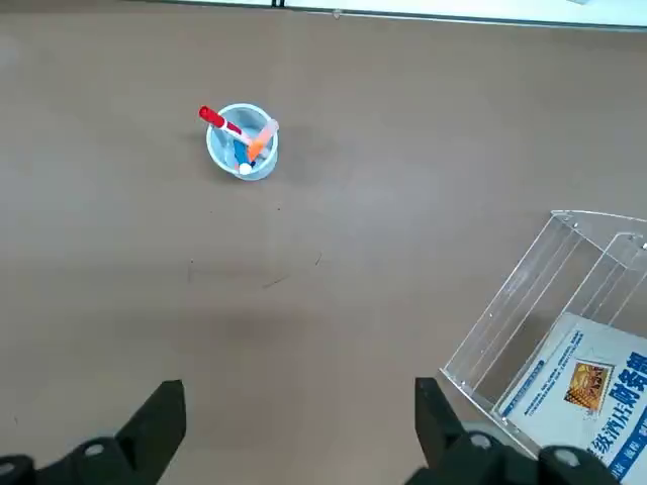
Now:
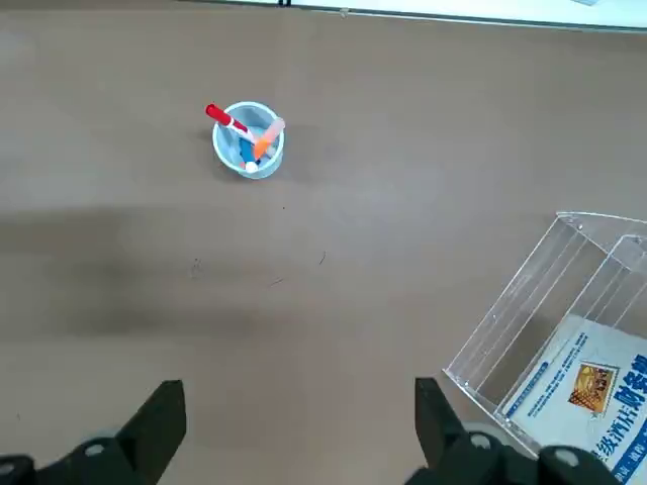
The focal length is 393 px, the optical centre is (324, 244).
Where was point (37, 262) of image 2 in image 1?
[33, 265]
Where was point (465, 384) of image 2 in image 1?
[462, 383]
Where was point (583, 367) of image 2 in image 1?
[579, 365]
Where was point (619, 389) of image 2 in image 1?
[614, 387]
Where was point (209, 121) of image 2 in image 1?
[203, 124]
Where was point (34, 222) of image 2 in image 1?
[30, 226]
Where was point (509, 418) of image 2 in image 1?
[505, 417]
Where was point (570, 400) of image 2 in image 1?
[566, 398]
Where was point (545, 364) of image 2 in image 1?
[541, 362]
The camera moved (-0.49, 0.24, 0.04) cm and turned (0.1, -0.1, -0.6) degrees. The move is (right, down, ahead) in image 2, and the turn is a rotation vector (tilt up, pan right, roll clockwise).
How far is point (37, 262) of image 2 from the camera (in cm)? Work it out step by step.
In image 1: (33, 265)
Lens distortion: small
With the camera's turn undone = (33, 265) rotated by (-0.1, 0.1, 0.6) degrees = (34, 263)
Disparity in x = 34 - 37 = -3 px, too small to triangulate
Estimated depth ≈ 58.6 cm
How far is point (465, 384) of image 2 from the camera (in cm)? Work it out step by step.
In image 1: (462, 383)
Lens distortion: small
With the camera's turn undone = (462, 383) rotated by (-0.1, 0.1, 0.6) degrees = (461, 385)
Disparity in x = 461 - 465 = -4 px, too small to triangulate
Estimated depth ≈ 62.6 cm
